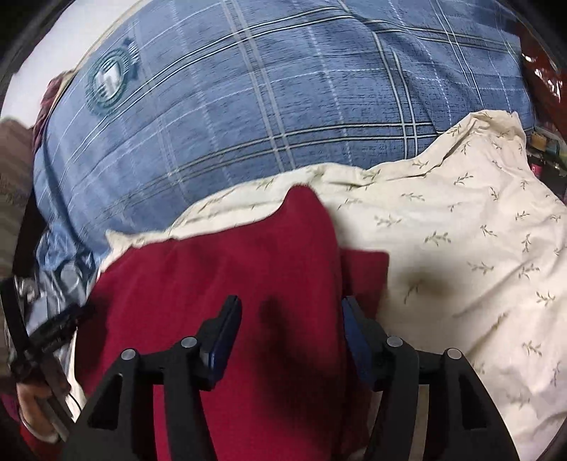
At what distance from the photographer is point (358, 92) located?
0.616 ft

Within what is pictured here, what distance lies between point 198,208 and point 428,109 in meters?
0.324

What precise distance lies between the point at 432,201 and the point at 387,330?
5.30 inches

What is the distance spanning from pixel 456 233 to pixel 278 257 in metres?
0.150

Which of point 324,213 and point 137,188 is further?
point 137,188

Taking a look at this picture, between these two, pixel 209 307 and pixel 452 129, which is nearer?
pixel 209 307

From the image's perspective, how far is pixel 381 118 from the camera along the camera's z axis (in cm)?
19.8

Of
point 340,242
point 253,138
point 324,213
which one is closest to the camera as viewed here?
point 324,213

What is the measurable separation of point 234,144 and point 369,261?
0.205 m

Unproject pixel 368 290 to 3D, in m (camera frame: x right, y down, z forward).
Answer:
(0.054, 0.032, 0.137)

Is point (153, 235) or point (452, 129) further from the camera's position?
point (153, 235)

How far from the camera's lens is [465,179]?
6.52 inches

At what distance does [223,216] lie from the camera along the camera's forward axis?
0.274 m

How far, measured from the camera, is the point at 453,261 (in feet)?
0.439

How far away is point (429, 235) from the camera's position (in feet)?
0.490

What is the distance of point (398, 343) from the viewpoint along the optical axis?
0.236ft

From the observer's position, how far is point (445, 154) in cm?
18.9

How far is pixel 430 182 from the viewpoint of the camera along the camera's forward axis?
19.7cm

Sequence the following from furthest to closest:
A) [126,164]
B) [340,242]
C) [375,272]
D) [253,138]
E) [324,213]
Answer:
[126,164], [253,138], [340,242], [324,213], [375,272]

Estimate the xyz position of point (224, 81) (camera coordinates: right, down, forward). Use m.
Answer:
(-0.077, -0.196, 0.204)

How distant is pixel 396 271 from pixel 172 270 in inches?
7.56

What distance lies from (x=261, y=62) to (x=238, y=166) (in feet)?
0.446

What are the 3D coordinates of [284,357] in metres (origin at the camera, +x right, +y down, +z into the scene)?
(-0.002, 0.065, 0.112)
